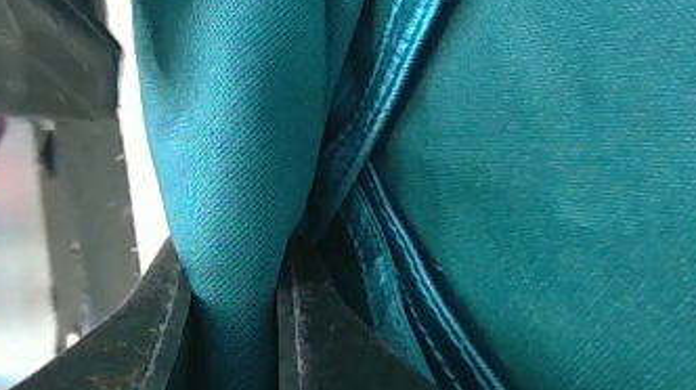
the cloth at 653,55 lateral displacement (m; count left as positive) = -0.043
